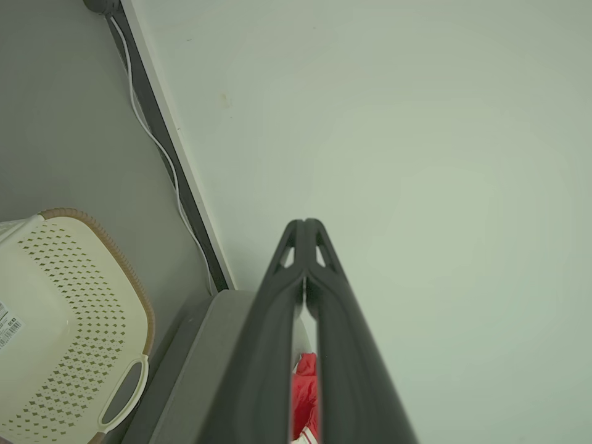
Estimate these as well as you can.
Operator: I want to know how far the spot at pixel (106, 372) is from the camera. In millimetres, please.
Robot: Roughly 421 mm.
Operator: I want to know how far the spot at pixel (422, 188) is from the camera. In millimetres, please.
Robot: Roughly 601 mm.
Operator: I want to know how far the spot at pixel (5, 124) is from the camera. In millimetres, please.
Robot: Roughly 357 mm.
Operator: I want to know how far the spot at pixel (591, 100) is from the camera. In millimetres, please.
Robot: Roughly 447 mm.
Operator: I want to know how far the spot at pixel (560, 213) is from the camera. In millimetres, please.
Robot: Roughly 577 mm.
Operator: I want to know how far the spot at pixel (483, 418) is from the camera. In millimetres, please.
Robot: Roughly 1150 mm.
